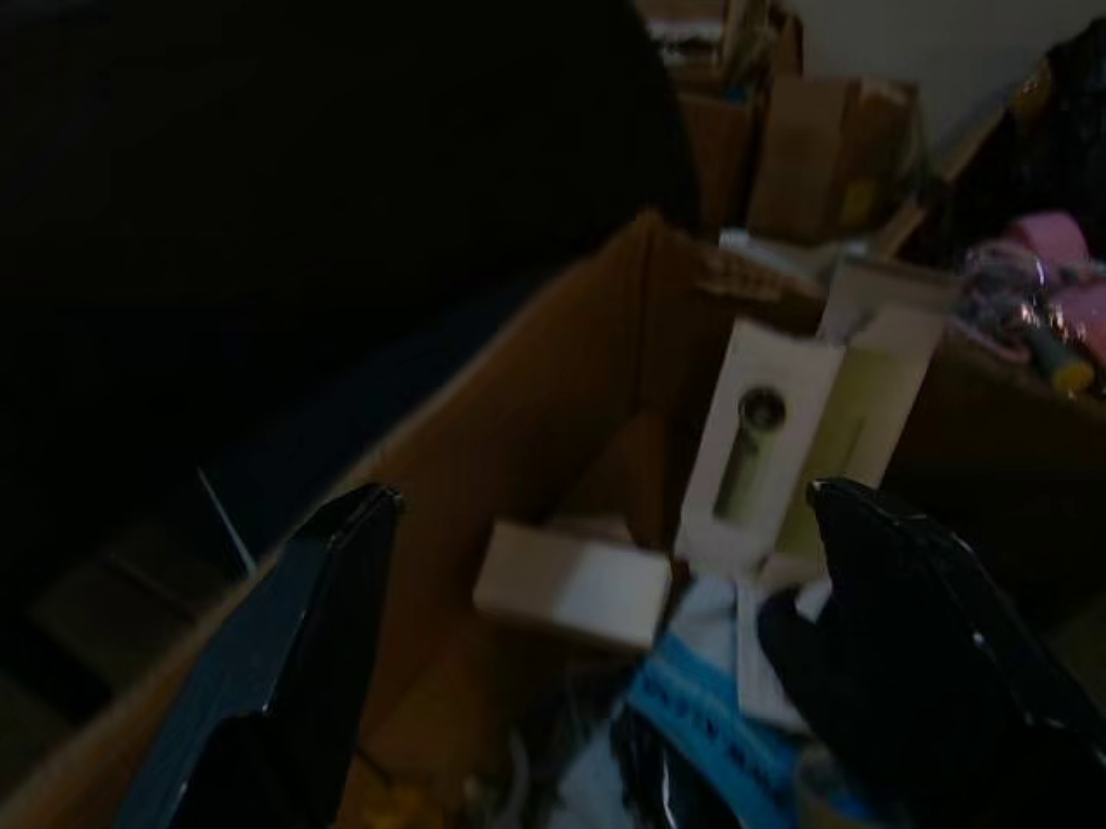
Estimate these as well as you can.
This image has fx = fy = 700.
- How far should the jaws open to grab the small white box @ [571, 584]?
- ~47 millimeters
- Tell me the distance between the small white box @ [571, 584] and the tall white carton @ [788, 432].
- ~133 millimeters
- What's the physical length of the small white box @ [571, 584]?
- ~94 millimeters
